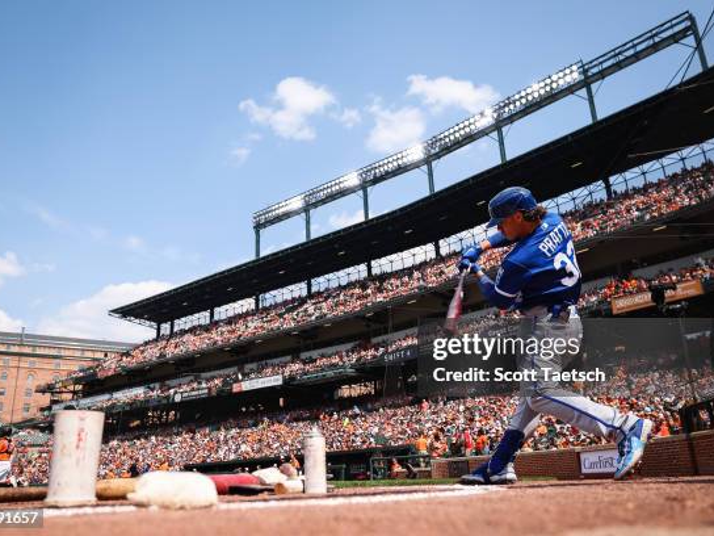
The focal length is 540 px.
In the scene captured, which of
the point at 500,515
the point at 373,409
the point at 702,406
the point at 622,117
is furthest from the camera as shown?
the point at 373,409

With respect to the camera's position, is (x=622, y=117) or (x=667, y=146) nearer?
(x=667, y=146)

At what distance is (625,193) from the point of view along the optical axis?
25.7 meters

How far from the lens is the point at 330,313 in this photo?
33471 mm

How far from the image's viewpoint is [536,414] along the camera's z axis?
5.39 metres

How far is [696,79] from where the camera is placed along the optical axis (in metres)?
17.3

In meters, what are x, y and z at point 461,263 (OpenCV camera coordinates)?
(1.07, -0.05, 5.60)

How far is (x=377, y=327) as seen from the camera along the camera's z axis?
31.7 metres

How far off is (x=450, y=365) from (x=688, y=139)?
13412 mm

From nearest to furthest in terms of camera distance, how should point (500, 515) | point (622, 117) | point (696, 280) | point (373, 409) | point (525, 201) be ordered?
point (500, 515) < point (525, 201) < point (696, 280) < point (622, 117) < point (373, 409)

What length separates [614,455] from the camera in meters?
9.30

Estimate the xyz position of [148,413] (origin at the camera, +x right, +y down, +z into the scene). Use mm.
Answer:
(-16343, 11391, 42146)

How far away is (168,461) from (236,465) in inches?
241

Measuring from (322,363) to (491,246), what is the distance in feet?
87.9

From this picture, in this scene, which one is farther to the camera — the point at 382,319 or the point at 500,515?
the point at 382,319

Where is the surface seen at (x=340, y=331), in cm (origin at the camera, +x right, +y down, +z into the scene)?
(-104, 398, 3377)

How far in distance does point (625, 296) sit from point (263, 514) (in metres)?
20.5

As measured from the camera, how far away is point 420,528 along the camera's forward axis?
222 centimetres

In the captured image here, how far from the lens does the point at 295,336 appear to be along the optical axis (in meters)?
35.9

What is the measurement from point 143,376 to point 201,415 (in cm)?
1055

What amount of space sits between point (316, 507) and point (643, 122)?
24551mm

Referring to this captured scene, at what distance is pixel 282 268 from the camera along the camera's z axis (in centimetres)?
3883

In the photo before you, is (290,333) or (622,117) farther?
(290,333)
